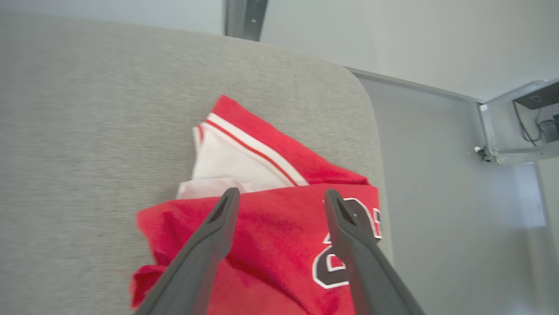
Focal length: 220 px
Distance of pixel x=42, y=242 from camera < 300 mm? Yes.
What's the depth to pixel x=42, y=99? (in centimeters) 18.4 cm from the camera.
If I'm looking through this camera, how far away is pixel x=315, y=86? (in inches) It's 11.8 in away.
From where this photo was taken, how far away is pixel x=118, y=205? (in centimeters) About 17.9 cm.
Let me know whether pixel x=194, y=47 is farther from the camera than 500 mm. No.
